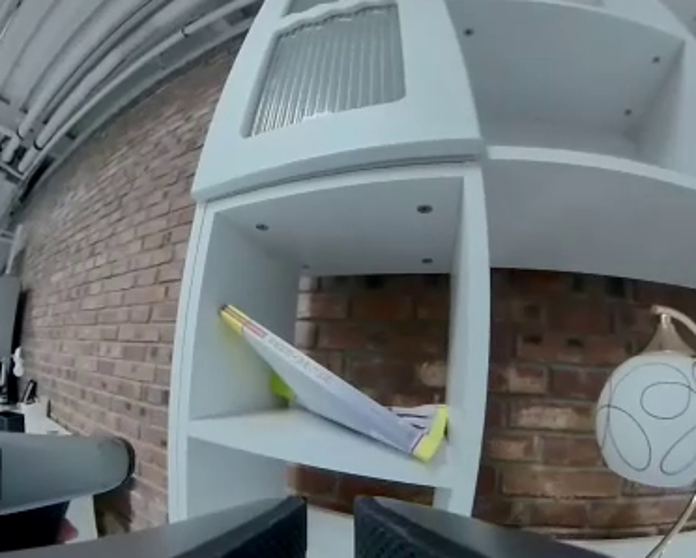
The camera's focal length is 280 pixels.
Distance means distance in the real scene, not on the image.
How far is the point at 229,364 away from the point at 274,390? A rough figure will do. 11cm.
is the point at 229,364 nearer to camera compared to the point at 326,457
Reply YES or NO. NO.
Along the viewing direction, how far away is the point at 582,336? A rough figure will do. 41cm.
